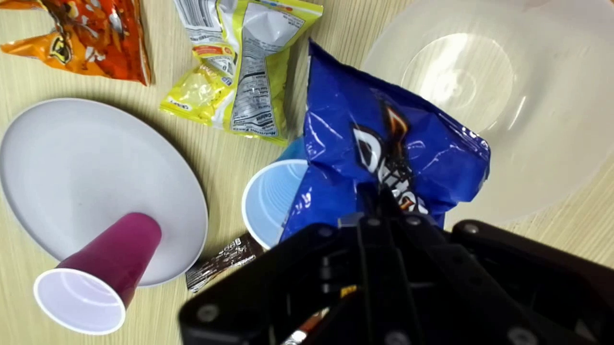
Of the two, pixel (473, 147) and pixel (65, 54), the one nearest the camera is pixel (473, 147).
Of the two, pixel (43, 163) and the frosted bowl at (551, 158), the one nearest the camera is the frosted bowl at (551, 158).
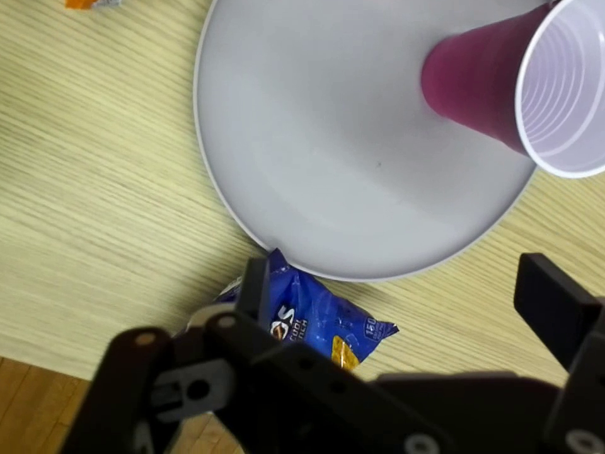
Of the two, the grey plate at (341, 171) and pixel (570, 309), the one nearest the camera is pixel (570, 309).
Of the two, the blue snack bag at (318, 315) and the purple cup at (573, 82), the one nearest the camera is the purple cup.
